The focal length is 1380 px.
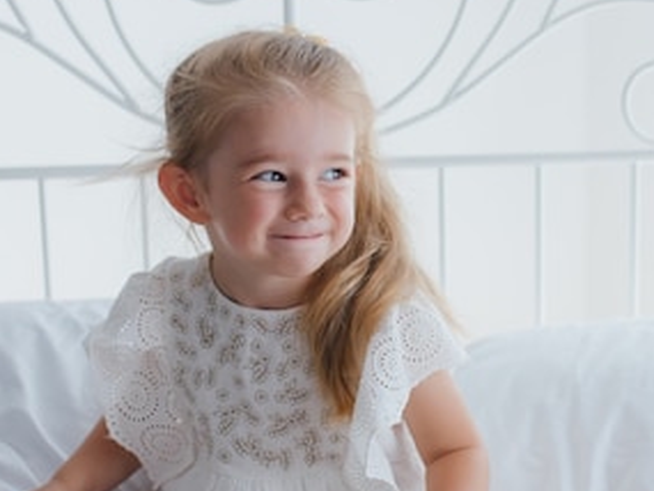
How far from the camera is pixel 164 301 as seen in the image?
4.24ft

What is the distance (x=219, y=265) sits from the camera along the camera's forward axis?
1261mm

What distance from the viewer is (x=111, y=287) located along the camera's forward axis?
235 cm

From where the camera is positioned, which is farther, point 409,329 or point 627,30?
point 627,30

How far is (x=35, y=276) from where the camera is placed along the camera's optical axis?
89.5 inches

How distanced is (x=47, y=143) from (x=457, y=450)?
1.23 metres

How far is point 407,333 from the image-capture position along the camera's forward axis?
1.18 metres

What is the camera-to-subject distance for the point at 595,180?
2610mm

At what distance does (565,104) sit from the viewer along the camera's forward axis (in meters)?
2.57

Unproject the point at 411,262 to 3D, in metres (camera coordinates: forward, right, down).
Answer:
(1.23, 0.08, 0.02)

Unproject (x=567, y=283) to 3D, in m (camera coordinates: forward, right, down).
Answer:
(2.63, 0.46, 0.07)

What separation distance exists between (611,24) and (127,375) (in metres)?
1.54

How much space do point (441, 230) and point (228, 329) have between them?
0.61 meters

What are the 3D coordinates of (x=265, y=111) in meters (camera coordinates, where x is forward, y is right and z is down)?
(1.12, -0.05, -0.11)

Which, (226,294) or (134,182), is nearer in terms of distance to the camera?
(226,294)

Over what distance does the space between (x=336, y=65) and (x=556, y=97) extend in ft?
4.87

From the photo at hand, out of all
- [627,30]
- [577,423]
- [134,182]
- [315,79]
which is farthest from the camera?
[627,30]

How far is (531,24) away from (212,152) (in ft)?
4.95

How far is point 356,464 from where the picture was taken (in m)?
1.17

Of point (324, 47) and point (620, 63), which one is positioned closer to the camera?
point (324, 47)

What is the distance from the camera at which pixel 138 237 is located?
7.60 ft

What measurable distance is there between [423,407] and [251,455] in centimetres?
16

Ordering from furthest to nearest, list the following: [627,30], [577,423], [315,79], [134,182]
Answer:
[627,30] > [134,182] > [577,423] > [315,79]
